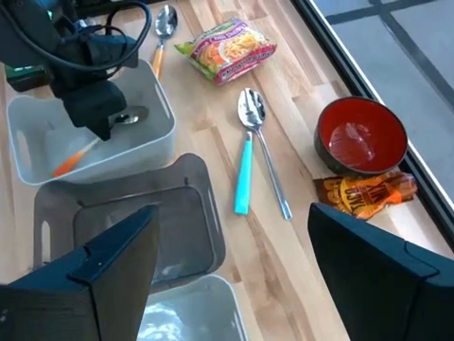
Estimate the straight-line distance from the gripper tips to the orange handle at 71,161.
39.3 centimeters.
